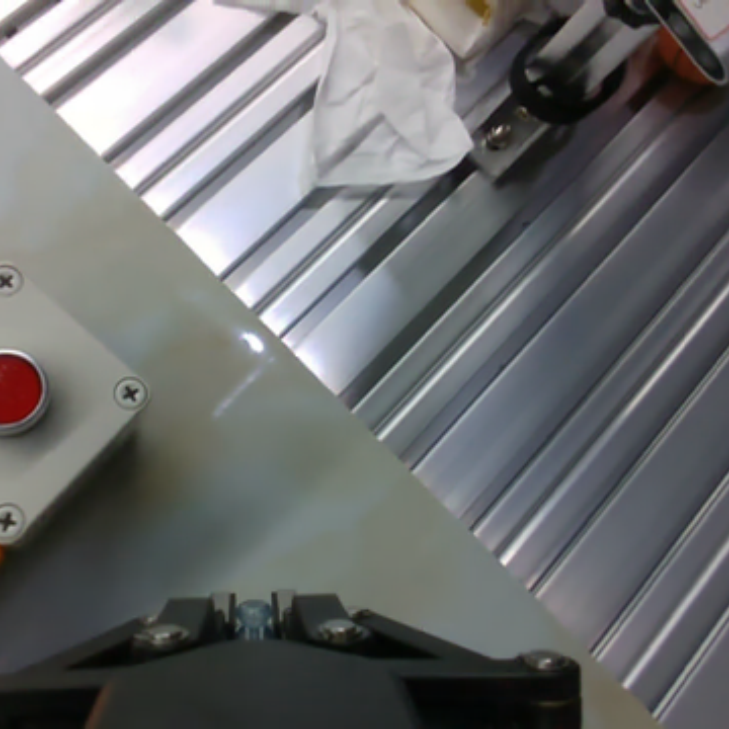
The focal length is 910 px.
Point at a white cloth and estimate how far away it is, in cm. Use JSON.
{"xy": [391, 138], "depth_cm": 45.5}
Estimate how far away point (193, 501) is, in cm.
39.7
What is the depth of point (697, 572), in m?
0.439
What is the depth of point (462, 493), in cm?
42.5
